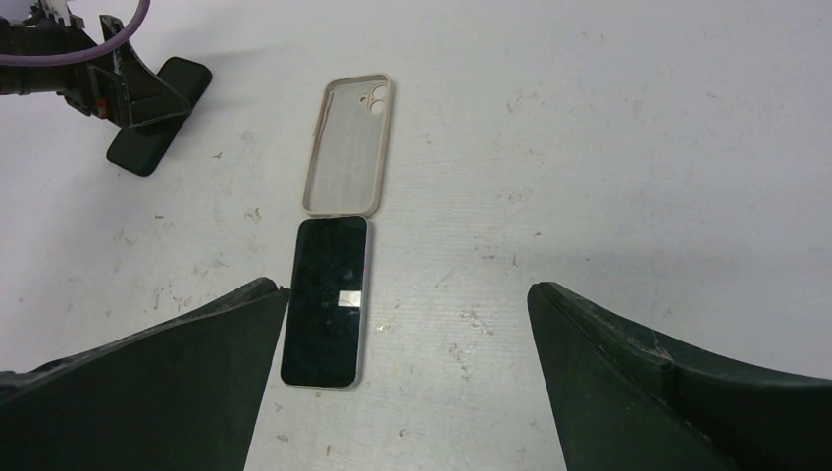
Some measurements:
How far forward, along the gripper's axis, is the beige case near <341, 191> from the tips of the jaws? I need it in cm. 20.7 cm
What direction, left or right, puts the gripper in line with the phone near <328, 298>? left
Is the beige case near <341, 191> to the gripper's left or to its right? left
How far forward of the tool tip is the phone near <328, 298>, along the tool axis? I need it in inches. 4.3 in
